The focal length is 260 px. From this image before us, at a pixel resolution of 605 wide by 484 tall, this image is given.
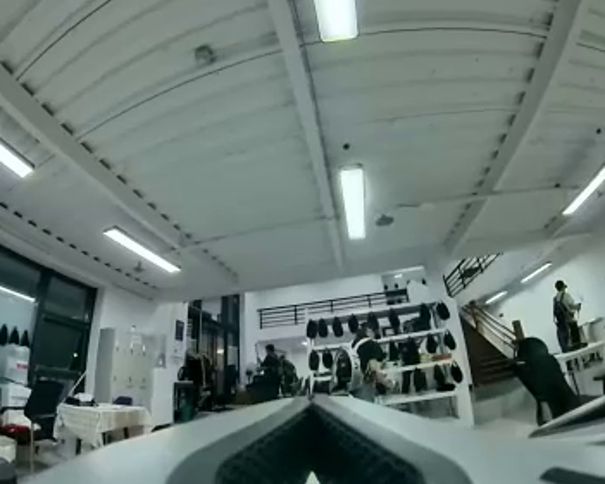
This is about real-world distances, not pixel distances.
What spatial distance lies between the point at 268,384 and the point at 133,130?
11.672 ft

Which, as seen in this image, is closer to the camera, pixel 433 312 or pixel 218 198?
pixel 218 198

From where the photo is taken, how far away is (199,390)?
4.797 metres

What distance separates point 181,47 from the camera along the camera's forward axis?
4.626ft

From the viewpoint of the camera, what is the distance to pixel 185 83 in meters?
1.635

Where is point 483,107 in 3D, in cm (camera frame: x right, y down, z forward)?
(153.5, -119.7, 188.0)

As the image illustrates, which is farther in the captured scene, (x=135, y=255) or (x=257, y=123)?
(x=135, y=255)

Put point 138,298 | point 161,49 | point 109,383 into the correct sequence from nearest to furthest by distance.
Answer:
point 161,49 < point 109,383 < point 138,298

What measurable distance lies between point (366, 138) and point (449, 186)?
1314 millimetres

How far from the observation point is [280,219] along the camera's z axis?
10.509 ft

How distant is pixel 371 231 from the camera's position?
3.600 m

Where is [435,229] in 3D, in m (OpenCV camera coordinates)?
(1.984, -0.211, 3.670)

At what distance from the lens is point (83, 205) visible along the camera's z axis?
2518 mm

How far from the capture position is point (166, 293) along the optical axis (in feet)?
15.424

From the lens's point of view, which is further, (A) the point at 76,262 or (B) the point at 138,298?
(B) the point at 138,298

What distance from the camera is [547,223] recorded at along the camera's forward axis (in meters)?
3.520

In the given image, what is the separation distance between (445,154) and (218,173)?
87.82 inches

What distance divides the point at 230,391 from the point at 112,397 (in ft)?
9.115

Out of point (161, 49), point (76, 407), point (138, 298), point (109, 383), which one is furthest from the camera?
point (138, 298)

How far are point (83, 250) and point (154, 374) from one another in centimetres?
236.5

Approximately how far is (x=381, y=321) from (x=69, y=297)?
4809 mm

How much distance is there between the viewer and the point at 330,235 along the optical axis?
3638 mm

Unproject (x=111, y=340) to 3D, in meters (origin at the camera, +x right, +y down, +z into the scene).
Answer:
(-2.950, 1.436, 3.291)
